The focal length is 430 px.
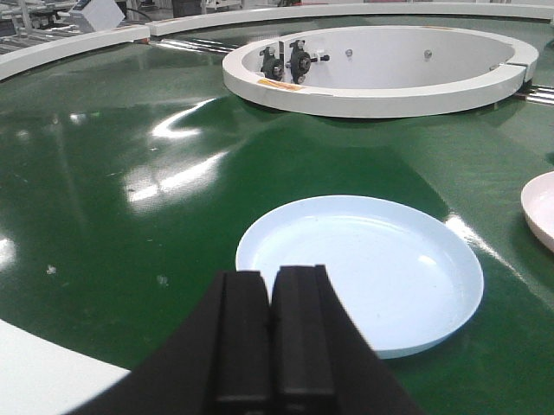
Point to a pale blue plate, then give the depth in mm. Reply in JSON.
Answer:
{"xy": [363, 272], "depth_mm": 345}

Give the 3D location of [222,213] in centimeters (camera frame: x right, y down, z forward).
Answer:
(-4.7, 2.7, 43.2)

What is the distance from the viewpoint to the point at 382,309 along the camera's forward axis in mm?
311

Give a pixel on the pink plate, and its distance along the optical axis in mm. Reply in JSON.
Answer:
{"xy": [541, 208], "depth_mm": 403}

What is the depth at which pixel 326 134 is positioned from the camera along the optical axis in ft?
1.979

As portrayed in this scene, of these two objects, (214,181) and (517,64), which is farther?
(517,64)

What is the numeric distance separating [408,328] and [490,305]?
0.218 ft

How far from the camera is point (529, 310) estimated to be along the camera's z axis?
0.998 feet

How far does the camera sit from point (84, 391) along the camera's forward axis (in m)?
0.260

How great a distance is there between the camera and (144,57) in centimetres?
112.2

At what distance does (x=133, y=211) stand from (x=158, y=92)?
45.7 centimetres

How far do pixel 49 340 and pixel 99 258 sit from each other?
91mm

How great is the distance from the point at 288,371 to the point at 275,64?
3.278 feet

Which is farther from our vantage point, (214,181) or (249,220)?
(214,181)

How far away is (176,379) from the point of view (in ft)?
0.239

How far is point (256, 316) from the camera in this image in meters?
0.096

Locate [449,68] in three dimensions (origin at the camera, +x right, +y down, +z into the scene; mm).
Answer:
(442, -292, 1055)

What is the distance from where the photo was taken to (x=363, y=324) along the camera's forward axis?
0.302 m

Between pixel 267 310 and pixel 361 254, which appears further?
pixel 361 254
